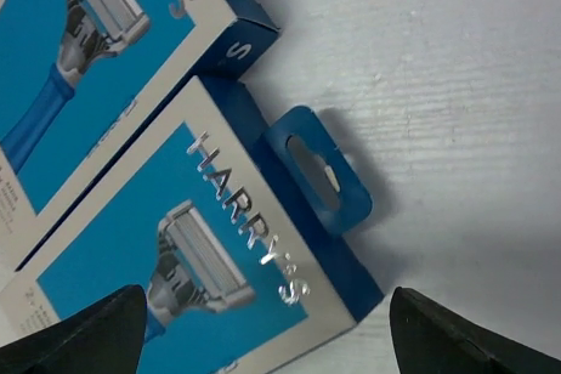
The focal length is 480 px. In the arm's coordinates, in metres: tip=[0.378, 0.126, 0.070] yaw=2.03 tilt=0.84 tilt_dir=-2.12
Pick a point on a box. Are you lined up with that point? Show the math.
Box: at (32, 108)
Where the gripper would land if it went straight down: (301, 267)
Gap right in the picture ≈ -0.149 m
Gap up in the picture ≈ 0.060 m
Picture right, in the arm's axes = (cos(yaw), sin(yaw)) = (cos(2.03), sin(2.03)) = (-0.443, 0.896)
Picture up, in the arm's axes = (-sin(yaw), cos(yaw)) = (-0.896, -0.443)
Move = gap right · picture right + gap up · picture up = -0.149 · (-0.443, 0.896) + 0.060 · (-0.896, -0.443) = (0.012, -0.160) m
Target = tip + move = (0.378, 0.126) + (0.012, -0.160) = (0.390, -0.034) m
Length of the move = √(0.012² + (-0.160)²) = 0.160 m
Lined up (within 0.02 m)? 0.160 ≥ 0.02, so no
